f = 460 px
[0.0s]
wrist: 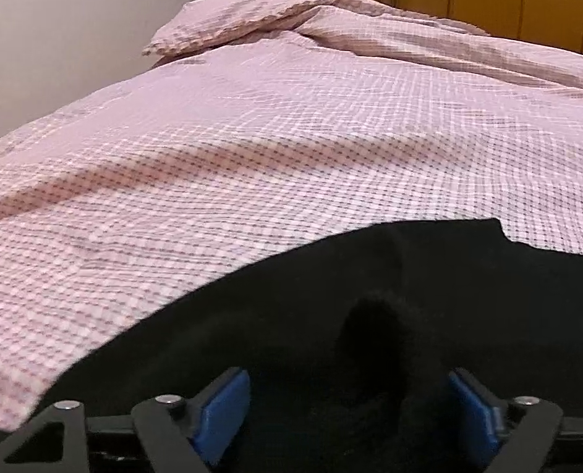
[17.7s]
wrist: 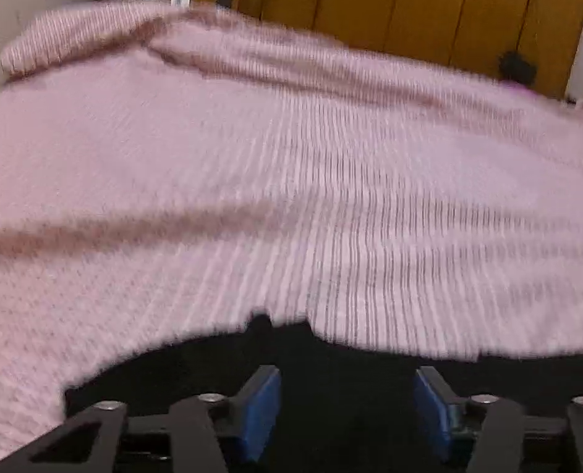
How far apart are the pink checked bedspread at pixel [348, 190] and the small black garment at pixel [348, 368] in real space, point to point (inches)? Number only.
8
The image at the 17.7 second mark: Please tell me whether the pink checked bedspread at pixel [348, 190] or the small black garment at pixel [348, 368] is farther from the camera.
pink checked bedspread
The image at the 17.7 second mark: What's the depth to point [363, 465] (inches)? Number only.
7
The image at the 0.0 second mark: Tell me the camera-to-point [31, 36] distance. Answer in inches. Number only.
57
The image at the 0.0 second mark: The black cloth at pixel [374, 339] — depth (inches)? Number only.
6
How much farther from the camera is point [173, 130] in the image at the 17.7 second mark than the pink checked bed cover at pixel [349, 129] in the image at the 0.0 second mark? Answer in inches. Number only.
5
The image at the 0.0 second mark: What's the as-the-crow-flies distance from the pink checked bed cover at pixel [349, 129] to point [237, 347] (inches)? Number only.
10
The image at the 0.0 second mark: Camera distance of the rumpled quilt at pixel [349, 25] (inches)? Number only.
35
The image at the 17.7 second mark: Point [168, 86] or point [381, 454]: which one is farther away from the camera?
point [168, 86]
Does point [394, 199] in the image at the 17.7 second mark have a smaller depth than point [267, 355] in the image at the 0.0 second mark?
no
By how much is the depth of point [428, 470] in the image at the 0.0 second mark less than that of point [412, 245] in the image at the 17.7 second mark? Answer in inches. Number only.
9
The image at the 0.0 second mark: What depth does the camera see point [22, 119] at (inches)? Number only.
59
